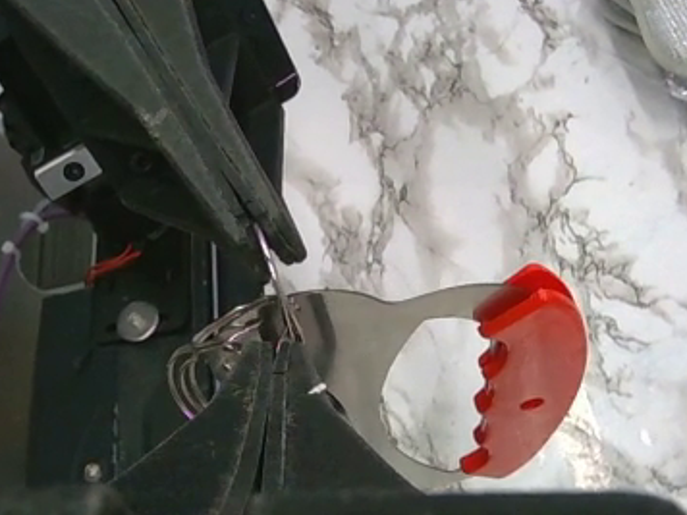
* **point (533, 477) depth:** 402mm.
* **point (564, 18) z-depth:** 560mm.
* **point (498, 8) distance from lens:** 580mm.
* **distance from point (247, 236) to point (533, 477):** 307mm.
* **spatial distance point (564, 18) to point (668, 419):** 304mm.
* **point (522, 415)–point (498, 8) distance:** 428mm.
